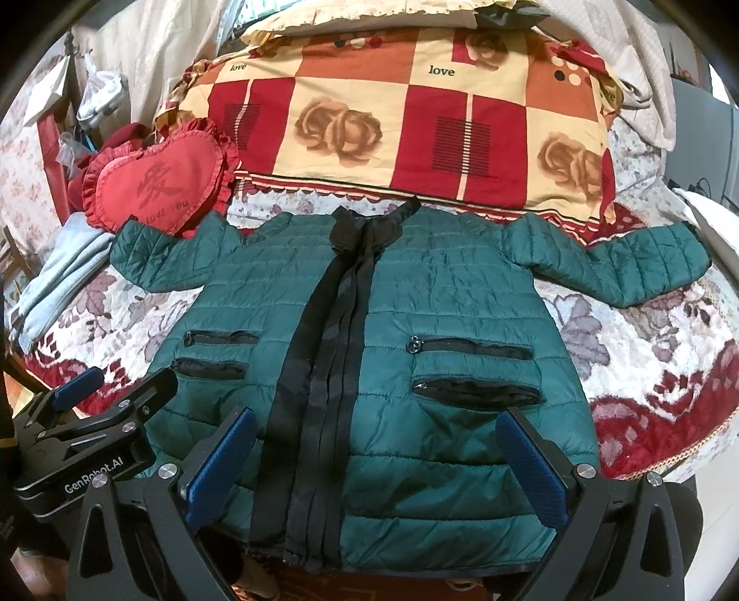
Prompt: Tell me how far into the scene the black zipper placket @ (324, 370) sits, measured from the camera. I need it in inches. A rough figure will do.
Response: 10 in or so.

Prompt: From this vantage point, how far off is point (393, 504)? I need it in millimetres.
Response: Maybe 175 mm.

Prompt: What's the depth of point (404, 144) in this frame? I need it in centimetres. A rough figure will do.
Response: The depth is 50 cm.

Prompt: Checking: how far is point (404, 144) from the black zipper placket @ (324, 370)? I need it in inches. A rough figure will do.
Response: Close to 20 in.

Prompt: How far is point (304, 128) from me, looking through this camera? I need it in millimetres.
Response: Approximately 515 mm.

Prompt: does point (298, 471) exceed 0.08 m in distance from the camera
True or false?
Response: True

